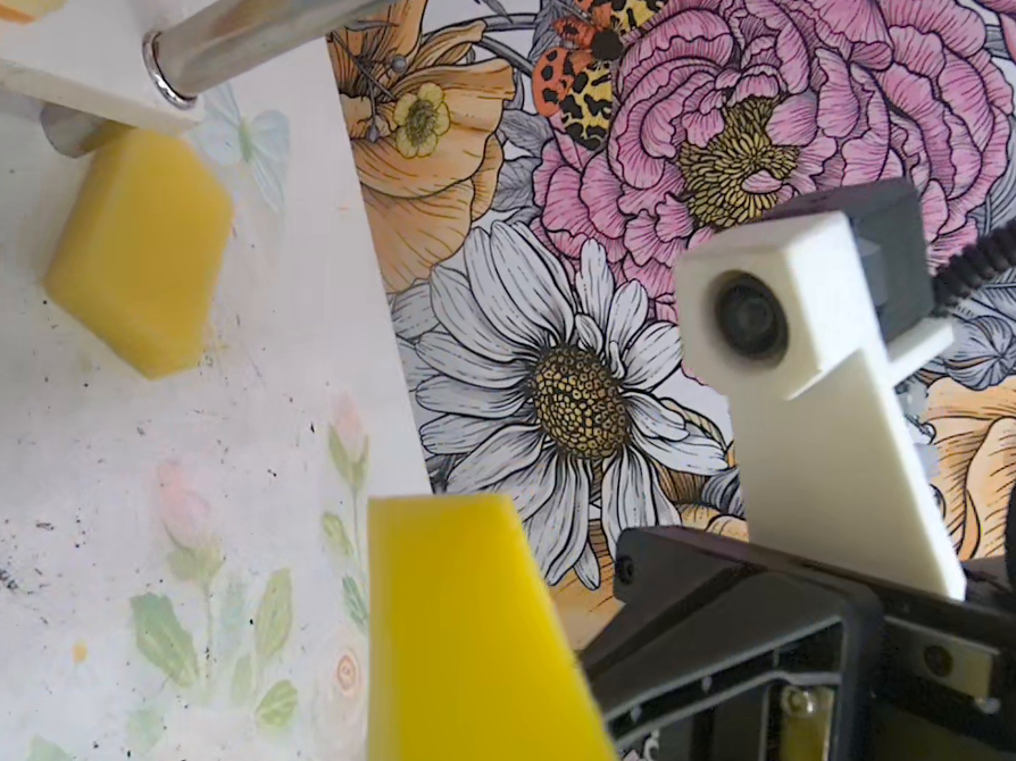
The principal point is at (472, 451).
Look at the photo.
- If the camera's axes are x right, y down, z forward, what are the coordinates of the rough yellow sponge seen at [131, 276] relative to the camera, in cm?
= [-14.2, -6.6, 34.4]
